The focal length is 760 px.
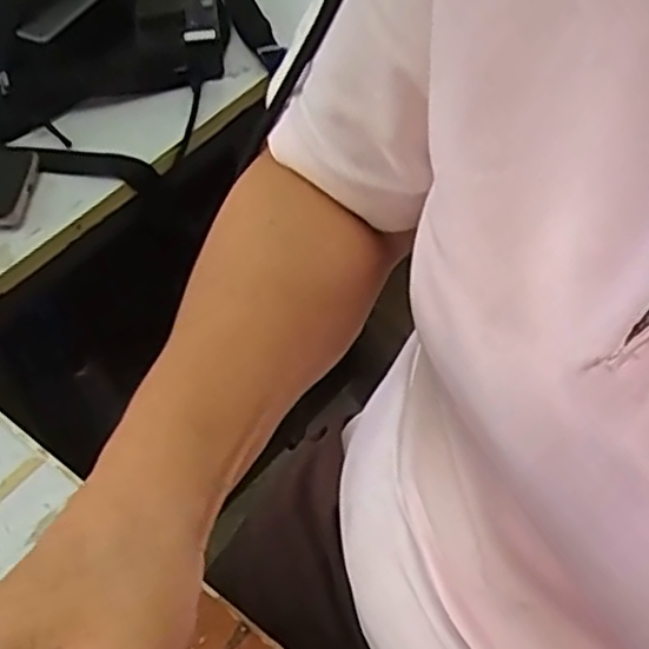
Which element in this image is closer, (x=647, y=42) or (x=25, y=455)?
(x=647, y=42)

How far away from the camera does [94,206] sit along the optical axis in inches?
22.91

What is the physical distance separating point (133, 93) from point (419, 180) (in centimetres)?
43.3

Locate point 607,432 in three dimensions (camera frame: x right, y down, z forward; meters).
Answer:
(0.082, 0.032, 0.221)

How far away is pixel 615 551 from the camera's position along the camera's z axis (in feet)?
0.758

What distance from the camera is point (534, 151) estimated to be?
0.226m

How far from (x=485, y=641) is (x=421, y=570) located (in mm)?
46

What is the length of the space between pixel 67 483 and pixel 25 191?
241 millimetres

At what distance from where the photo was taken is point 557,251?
0.746 ft

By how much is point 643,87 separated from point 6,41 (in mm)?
550

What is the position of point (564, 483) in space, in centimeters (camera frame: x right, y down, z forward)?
(7.7, 5.1, 24.2)

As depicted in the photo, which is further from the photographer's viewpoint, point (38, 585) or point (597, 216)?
point (597, 216)

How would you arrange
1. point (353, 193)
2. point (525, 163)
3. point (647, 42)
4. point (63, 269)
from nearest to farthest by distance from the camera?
1. point (647, 42)
2. point (525, 163)
3. point (353, 193)
4. point (63, 269)

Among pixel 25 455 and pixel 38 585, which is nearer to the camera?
pixel 38 585

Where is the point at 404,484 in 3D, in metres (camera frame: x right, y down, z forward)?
(0.038, 0.077, 0.358)

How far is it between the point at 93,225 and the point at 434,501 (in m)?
0.379

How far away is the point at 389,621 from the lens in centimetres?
36.7

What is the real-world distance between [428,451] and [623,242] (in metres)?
0.147

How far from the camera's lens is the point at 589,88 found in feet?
0.695

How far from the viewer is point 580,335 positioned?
223 millimetres

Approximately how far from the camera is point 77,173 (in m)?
0.597

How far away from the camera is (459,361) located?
0.268 meters

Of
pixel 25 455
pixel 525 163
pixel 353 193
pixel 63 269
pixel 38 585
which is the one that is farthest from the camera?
pixel 63 269
